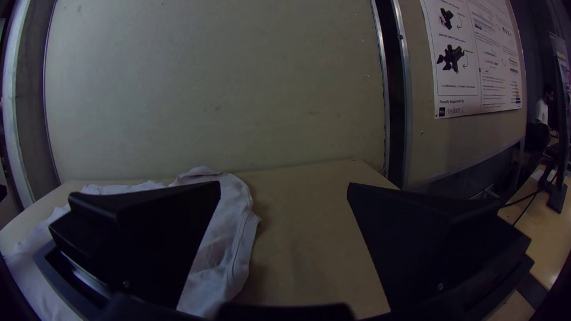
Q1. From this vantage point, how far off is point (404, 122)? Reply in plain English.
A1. From the lens, point (404, 122) is about 22.7 inches away.

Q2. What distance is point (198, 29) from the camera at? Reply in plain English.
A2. Point (198, 29) has a depth from the camera of 19.4 inches.

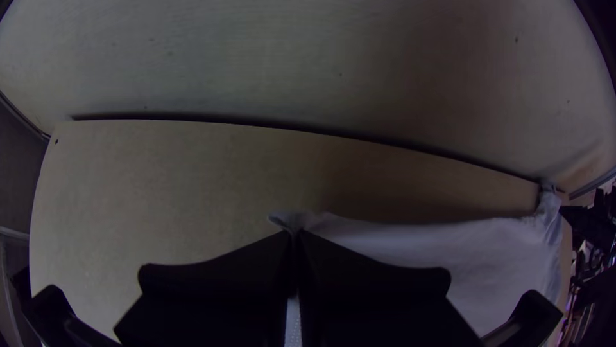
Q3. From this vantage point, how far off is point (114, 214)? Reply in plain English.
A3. From the lens, point (114, 214) is about 5.8 inches away.

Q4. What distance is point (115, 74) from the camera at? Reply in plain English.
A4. Point (115, 74) has a depth from the camera of 5.4 inches.

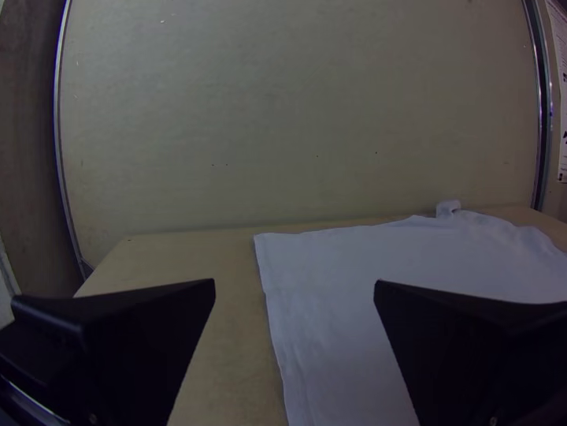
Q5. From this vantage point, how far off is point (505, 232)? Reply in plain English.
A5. From the lens, point (505, 232) is about 18.3 inches away.

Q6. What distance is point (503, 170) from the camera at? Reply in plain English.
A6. Point (503, 170) has a depth from the camera of 25.6 inches.

